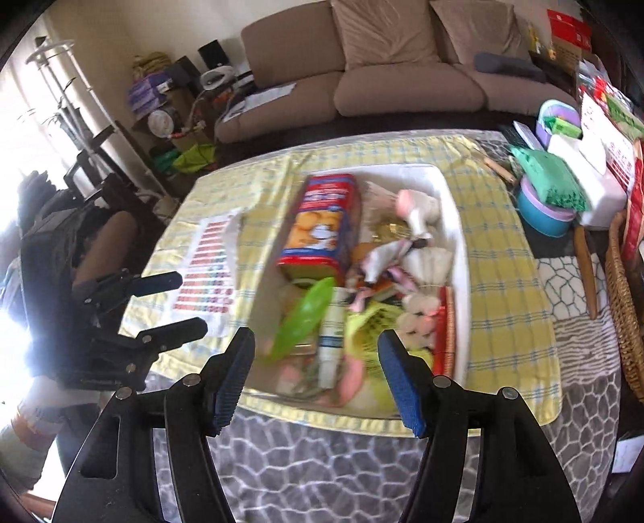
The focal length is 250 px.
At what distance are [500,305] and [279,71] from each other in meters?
1.623

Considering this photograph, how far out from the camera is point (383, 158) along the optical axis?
1.456ft

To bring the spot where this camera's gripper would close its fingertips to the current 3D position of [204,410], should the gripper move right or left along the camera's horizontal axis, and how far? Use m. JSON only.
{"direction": "left", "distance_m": 0.038}

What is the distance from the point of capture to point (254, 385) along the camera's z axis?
0.232m

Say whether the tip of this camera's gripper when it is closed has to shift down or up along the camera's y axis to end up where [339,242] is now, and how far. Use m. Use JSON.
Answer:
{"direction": "up", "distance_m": 0.064}

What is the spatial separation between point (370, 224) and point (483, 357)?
0.217 m

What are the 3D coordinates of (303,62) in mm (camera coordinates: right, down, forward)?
(-75, -1207, 1090)

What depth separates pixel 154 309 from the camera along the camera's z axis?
401mm

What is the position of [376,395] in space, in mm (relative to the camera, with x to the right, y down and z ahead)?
(60, 128, 220)

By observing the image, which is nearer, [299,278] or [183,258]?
[299,278]

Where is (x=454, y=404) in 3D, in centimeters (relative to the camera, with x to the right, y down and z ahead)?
(4.6, 4.5, 6.4)

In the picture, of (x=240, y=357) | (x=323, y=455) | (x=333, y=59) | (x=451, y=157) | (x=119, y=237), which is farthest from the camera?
(x=333, y=59)

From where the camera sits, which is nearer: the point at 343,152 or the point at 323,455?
the point at 323,455

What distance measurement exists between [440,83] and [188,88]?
1688 mm

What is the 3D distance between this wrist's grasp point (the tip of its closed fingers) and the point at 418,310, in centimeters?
13.2

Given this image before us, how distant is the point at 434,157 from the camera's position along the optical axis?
404 mm

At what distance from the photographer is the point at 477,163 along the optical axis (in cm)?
36.0

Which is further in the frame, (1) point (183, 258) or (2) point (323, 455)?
(1) point (183, 258)

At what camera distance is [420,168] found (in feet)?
0.986

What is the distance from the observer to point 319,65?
1084mm

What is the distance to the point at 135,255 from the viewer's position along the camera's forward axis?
82.0cm

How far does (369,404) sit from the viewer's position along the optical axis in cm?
22.0

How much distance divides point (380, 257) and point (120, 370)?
0.242m

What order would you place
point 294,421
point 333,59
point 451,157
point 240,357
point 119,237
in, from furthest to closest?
point 333,59, point 119,237, point 451,157, point 294,421, point 240,357

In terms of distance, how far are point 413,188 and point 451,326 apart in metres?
0.202

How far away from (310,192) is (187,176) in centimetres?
136.4

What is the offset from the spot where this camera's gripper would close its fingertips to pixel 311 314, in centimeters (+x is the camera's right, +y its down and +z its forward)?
(-0.6, 1.1, 11.9)
